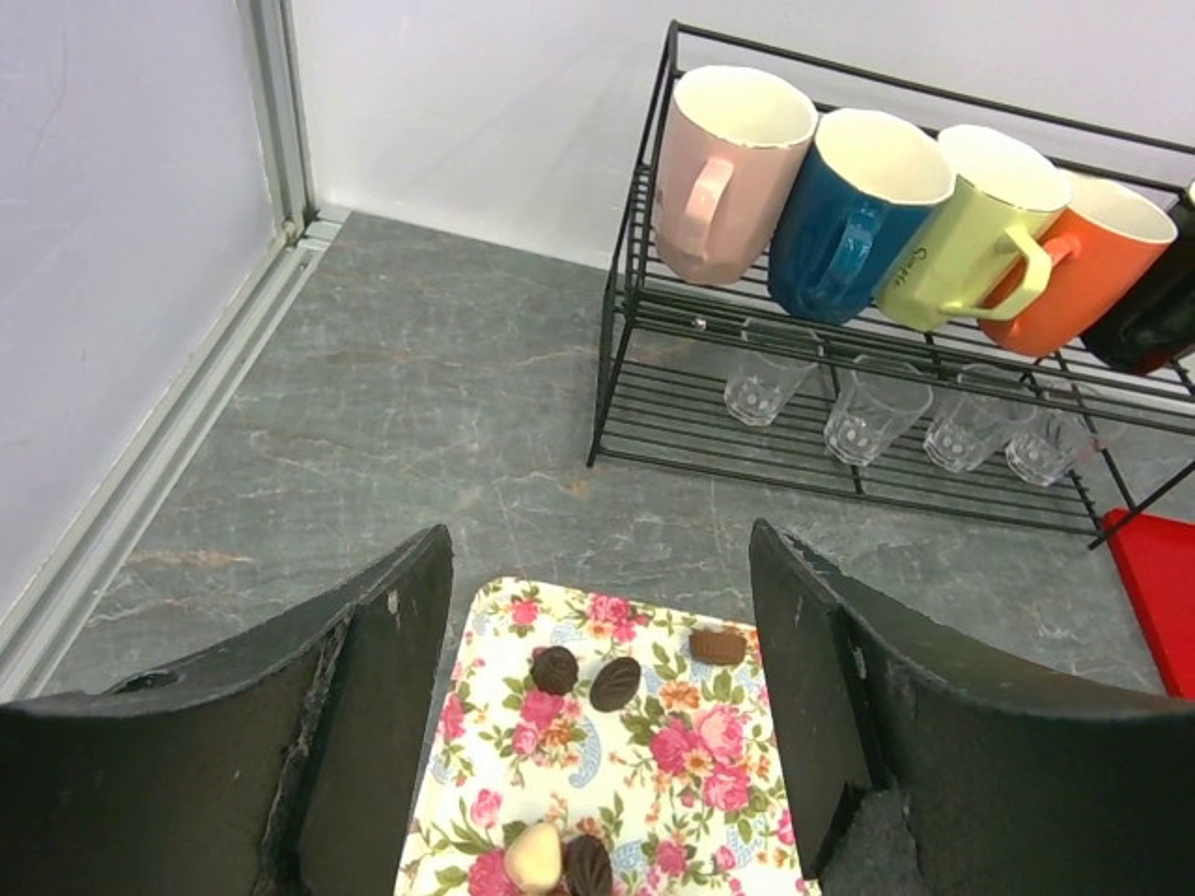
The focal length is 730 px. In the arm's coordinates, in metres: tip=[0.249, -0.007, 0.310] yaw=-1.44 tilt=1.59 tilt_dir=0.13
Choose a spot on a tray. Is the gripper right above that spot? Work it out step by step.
Tray: at (674, 779)
Where the gripper would land: (492, 862)
Offset right in the image: about 0.099 m
Offset up in the image: about 0.046 m
Image right, in the arm's axes = (cos(yaw), sin(yaw)) = (cos(-1.44), sin(-1.44)) = (0.130, -0.991)
Image up, in the arm's axes = (-sin(yaw), cos(yaw)) = (0.991, 0.130)
Move = offset right * image right + offset up * image up = 0.099 * (0.130, -0.991) + 0.046 * (0.991, 0.130) = (0.058, -0.092) m
Goal = tip + move = (0.249, -0.007) + (0.058, -0.092) = (0.307, -0.099) m
Length of the move = sqrt(0.058^2 + (-0.092)^2) = 0.109 m
Lined up (within 0.02 m)? 0.109 >= 0.02, so no
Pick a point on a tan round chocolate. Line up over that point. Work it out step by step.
Tan round chocolate: at (719, 648)
Where the gripper would land: (492, 862)
Offset right in the image: about 0.129 m
Offset up in the image: about 0.122 m
Image right, in the arm's axes = (cos(yaw), sin(yaw)) = (cos(-1.44), sin(-1.44)) = (0.130, -0.991)
Image up, in the arm's axes = (-sin(yaw), cos(yaw)) = (0.991, 0.130)
Move = offset right * image right + offset up * image up = 0.129 * (0.130, -0.991) + 0.122 * (0.991, 0.130) = (0.138, -0.112) m
Goal = tip + move = (0.249, -0.007) + (0.138, -0.112) = (0.387, -0.119) m
Length of the move = sqrt(0.138^2 + (-0.112)^2) = 0.178 m
Lined up before moving (within 0.02 m)? 0.178 >= 0.02, so no
